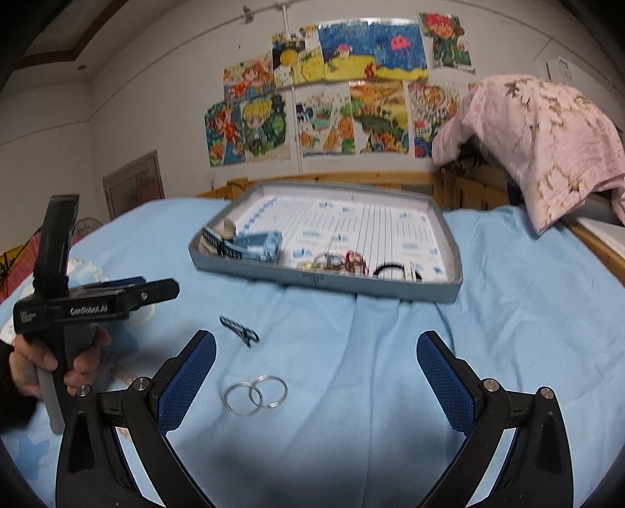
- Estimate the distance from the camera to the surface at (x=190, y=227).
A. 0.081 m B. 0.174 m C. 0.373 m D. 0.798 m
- C
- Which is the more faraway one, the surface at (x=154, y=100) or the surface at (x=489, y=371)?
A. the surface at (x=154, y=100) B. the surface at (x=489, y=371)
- A
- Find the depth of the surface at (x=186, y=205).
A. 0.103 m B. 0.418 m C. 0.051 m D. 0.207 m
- B
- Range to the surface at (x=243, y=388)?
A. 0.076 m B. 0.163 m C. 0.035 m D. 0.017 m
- B
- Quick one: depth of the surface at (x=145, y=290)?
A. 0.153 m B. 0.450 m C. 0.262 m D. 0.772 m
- A
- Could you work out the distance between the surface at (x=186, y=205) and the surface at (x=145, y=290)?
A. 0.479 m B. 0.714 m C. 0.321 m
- C
